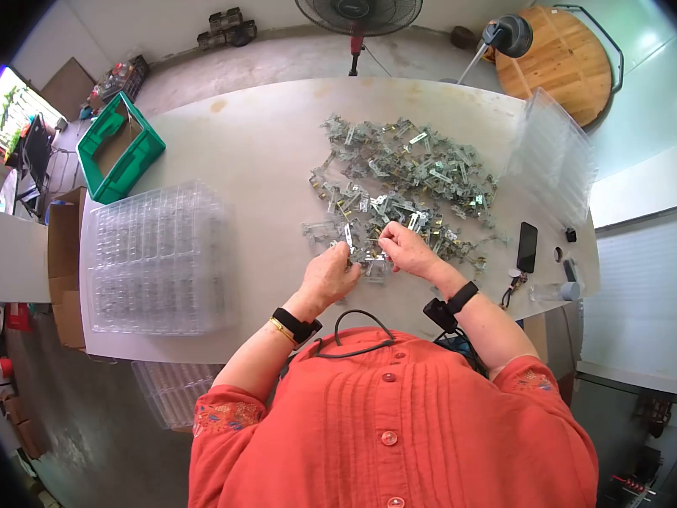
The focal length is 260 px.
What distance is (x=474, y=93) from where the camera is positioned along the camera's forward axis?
2.706 feet

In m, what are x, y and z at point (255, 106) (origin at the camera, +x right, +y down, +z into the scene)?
(-0.288, -0.502, 0.757)

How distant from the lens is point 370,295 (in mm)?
674

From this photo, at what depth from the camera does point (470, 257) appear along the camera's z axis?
0.712m

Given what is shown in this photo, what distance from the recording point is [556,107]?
611mm

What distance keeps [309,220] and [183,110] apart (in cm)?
70.7

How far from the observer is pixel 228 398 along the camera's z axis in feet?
0.972

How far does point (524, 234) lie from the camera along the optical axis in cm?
72.1

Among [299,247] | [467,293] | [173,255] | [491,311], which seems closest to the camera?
[491,311]

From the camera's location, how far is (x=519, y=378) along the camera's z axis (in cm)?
25.8

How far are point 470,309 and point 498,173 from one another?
1.965ft

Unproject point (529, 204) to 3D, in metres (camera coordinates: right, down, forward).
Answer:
(0.644, -0.176, 0.700)

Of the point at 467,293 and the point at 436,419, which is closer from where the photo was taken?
the point at 436,419

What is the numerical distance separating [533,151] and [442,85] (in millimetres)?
439

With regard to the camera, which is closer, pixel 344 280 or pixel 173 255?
pixel 344 280

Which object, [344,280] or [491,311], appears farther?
[344,280]

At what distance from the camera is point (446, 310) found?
16.40 inches

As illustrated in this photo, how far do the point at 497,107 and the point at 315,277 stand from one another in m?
1.010

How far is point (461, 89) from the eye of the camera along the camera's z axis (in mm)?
819

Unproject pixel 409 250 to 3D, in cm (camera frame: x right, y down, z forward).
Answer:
(12.2, -0.7, 44.4)

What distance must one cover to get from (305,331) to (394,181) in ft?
1.610

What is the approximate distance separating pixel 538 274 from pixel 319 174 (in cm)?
79.3

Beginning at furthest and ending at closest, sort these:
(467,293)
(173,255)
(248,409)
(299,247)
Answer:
1. (299,247)
2. (173,255)
3. (467,293)
4. (248,409)
